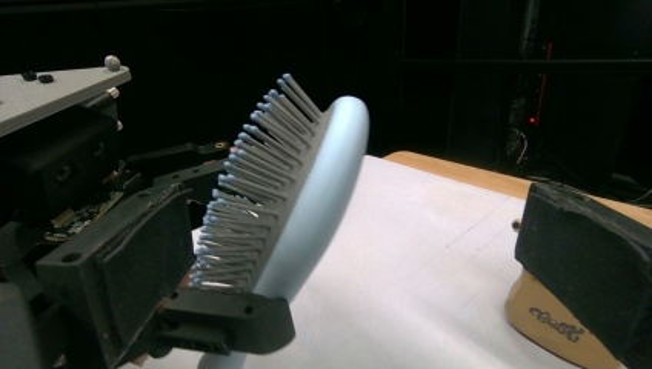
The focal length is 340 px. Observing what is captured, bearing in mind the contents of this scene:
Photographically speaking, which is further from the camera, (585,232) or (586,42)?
(586,42)

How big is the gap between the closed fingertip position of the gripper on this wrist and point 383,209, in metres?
0.36

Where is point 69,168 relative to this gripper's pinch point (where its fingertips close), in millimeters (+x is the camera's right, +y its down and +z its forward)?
(-111, -13, 20)

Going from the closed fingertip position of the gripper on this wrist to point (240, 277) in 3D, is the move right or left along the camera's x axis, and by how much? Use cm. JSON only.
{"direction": "left", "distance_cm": 3.8}

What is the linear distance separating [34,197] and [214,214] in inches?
2.84

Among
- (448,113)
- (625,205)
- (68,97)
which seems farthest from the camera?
(448,113)

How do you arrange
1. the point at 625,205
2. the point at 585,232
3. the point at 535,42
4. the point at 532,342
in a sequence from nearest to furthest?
the point at 585,232, the point at 532,342, the point at 625,205, the point at 535,42

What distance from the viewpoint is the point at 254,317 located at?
0.10 meters

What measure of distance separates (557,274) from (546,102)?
210.1 cm

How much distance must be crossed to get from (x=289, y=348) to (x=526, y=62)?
1.12 meters

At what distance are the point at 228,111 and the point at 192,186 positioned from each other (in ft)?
3.51

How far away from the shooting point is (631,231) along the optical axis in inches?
2.54

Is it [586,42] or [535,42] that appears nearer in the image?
[586,42]

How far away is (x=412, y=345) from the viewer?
0.27 metres

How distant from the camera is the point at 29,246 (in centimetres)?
12.9

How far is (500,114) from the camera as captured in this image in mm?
1723

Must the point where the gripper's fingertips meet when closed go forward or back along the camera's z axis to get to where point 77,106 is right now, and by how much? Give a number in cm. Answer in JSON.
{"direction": "forward", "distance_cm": 3.2}

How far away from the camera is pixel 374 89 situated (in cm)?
155.9

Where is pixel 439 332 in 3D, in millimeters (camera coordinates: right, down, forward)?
(95, 124, 278)

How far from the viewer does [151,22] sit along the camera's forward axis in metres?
0.96

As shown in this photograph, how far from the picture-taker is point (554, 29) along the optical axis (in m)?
1.68

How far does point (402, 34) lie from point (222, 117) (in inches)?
33.31

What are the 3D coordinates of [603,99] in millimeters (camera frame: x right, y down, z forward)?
(1168, -357, 1391)

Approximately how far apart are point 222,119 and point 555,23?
1699 millimetres

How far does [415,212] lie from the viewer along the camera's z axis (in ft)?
1.47

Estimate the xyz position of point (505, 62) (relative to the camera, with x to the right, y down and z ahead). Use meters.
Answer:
(0.588, -0.399, 1.087)

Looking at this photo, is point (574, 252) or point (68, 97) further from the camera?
point (68, 97)
